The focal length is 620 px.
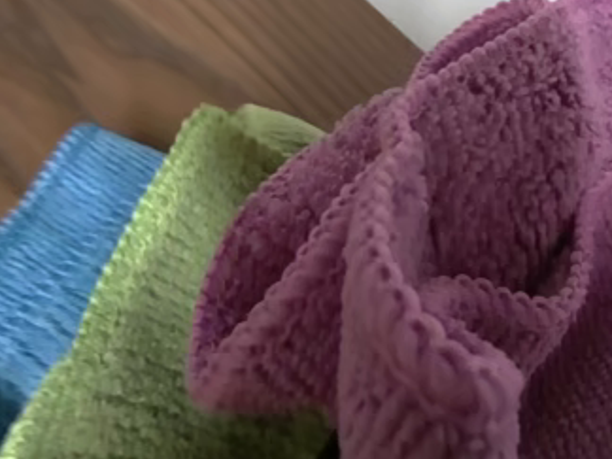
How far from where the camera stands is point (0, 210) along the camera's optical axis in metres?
0.185

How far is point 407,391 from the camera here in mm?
64

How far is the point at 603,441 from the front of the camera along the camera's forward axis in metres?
0.105

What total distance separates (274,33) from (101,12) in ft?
0.194

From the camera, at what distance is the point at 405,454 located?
62 mm

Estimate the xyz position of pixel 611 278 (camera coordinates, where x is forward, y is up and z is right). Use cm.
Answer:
(10.7, -0.9, 5.6)

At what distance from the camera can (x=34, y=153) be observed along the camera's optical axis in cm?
19.1

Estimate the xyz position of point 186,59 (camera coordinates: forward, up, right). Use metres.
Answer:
(0.216, 0.058, -0.040)

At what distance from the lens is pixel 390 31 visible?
0.824 feet

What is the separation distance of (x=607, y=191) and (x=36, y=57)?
172 mm

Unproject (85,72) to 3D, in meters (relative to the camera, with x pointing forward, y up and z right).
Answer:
(0.203, 0.050, -0.068)

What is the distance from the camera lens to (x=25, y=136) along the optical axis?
0.630ft

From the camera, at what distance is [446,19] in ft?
0.861

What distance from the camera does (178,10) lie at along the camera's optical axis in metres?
0.220
